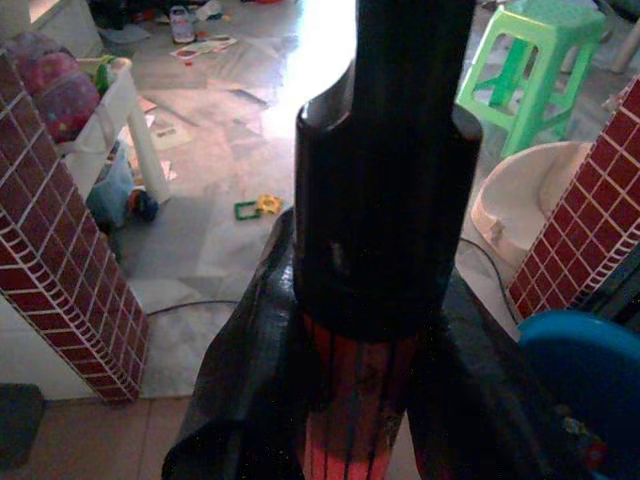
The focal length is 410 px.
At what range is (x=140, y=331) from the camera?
2.802 feet

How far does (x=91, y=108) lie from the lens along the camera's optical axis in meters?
0.801

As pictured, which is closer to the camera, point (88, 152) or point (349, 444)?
point (349, 444)

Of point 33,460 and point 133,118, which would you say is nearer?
point 33,460

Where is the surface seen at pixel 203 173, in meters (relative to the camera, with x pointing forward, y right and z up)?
(1.297, -0.380, 0.213)

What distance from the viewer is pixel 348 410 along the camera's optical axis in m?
0.073

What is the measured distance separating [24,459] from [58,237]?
0.460m

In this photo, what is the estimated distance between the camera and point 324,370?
69 mm

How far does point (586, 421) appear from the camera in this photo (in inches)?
29.52

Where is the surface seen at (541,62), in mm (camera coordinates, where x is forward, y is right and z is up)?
(1191, 638, 522)

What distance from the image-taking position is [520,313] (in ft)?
3.107

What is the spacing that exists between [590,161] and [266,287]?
82.4cm

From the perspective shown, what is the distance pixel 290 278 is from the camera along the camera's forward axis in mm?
67

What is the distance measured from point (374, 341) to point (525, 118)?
1417mm

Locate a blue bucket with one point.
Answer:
[581,389]

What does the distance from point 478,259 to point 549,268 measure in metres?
0.246

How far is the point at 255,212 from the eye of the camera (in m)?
1.186

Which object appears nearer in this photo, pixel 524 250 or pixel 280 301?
pixel 280 301
